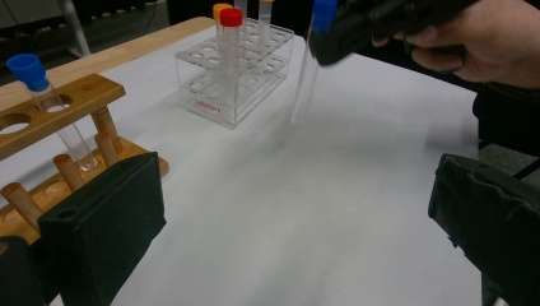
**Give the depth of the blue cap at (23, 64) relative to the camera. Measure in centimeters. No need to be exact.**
17 centimeters

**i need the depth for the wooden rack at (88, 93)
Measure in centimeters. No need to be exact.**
21 centimeters

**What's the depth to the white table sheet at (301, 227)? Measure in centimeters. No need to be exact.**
25 centimeters

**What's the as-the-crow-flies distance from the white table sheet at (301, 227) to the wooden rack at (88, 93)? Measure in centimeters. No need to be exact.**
20 centimeters

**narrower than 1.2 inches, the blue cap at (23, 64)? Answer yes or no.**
yes

